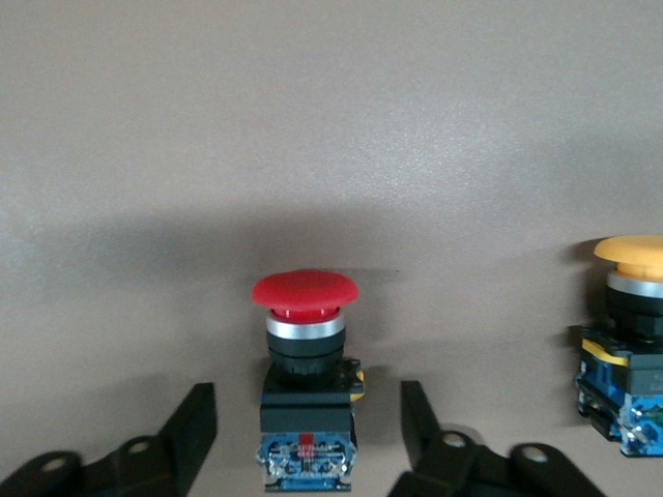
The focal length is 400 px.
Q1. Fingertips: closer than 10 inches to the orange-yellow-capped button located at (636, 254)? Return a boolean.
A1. True

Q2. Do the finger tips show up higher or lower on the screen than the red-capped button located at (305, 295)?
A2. Lower

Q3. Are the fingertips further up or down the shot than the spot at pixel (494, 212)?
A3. Down

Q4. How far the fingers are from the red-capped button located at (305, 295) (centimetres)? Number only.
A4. 5.1

